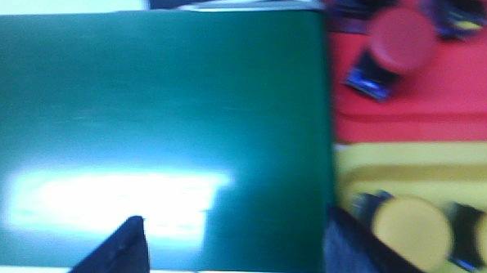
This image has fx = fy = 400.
Input: from the fingertips, is the belt at (137, 109) under 4 in away
A) Yes
B) No
Output: B
Input: Which side of the fingers is the red tray at (431, 109) on, and how far over?
A) left by 5.6 in
B) right by 5.6 in
Output: B
Input: Is the gripper's aim off the yellow tray at (366, 167) by no more than 2 in?
A) Yes
B) No
Output: B
Input: 18 in forward along the gripper axis — would that still leave it short of the red tray at (431, 109)?
A) No
B) Yes
Output: A
Input: What forward distance along the gripper's axis separates the fingertips from the yellow tray at (366, 167)?
A) 3.1 in
B) 5.8 in
C) 1.7 in
Output: B
